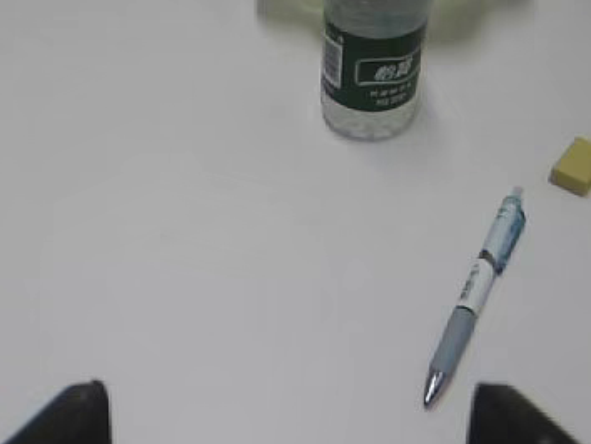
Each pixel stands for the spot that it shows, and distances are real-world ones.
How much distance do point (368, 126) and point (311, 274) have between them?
0.356 feet

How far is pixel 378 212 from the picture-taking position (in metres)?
0.464

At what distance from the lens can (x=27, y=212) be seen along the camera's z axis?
1.533 feet

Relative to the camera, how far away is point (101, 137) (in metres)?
0.508

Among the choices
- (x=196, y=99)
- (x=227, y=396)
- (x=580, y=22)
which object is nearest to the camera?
(x=227, y=396)

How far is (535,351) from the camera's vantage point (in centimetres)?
40.5

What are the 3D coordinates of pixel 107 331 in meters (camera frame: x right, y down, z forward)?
(-0.095, 0.056, 0.414)

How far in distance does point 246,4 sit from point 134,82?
4.43 inches

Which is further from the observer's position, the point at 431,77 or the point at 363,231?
the point at 431,77

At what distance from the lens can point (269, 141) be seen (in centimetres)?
50.5

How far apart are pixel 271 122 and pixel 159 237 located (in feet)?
0.366

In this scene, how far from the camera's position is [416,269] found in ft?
1.436

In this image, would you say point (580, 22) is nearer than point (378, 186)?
No

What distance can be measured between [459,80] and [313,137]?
0.109 metres

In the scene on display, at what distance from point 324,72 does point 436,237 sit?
119mm

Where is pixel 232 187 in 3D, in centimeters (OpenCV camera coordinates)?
(-3.7, -2.0, 47.9)

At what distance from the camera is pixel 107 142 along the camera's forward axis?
506 mm

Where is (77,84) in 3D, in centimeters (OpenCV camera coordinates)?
(-14.5, -9.2, 54.2)

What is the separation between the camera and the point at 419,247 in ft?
1.469

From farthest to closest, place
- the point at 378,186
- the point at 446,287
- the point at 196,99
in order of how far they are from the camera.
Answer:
the point at 196,99
the point at 378,186
the point at 446,287

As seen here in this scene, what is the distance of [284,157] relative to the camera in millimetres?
495

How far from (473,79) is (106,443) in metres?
0.465

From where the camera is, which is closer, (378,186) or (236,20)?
(378,186)
